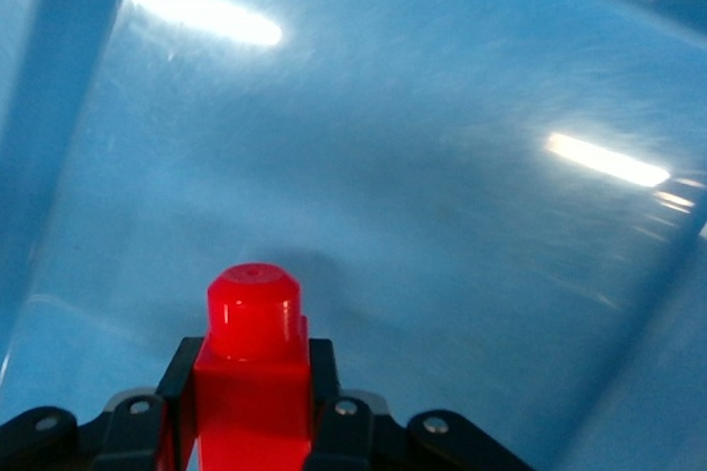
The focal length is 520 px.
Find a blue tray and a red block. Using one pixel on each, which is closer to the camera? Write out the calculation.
Blue tray: at (388, 136), depth ≈ 17.5 cm
Red block: at (252, 375), depth ≈ 13.6 cm
Comparison: 13.6 < 17.5
Answer: red block
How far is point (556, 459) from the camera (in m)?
0.198
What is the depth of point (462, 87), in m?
0.170
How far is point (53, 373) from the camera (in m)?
0.204
